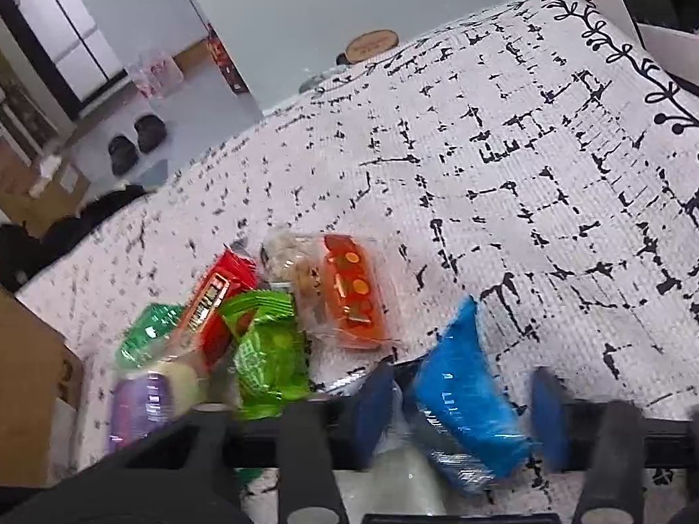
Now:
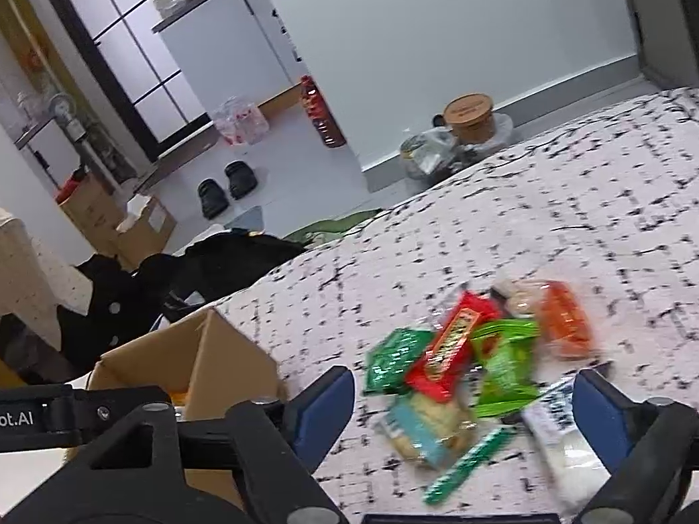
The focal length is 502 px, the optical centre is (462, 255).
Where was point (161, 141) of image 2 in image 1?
[82, 99]
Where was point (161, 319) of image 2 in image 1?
hidden
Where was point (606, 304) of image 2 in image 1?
[412, 272]
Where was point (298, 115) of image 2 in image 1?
[210, 62]
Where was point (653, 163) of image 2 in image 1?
[515, 72]
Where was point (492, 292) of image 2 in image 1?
[261, 251]
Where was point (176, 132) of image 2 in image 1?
[96, 89]
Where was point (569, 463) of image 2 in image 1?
hidden
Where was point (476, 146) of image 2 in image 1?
hidden
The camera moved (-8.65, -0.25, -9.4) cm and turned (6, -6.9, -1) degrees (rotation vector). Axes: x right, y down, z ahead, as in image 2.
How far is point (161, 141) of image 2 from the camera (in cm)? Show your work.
In image 1: (82, 99)
Lens distortion: too large to triangulate
Depth by eye ≈ 276.0 cm
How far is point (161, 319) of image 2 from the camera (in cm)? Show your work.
In image 1: hidden, so can't triangulate
Depth by eye ≈ 112.5 cm
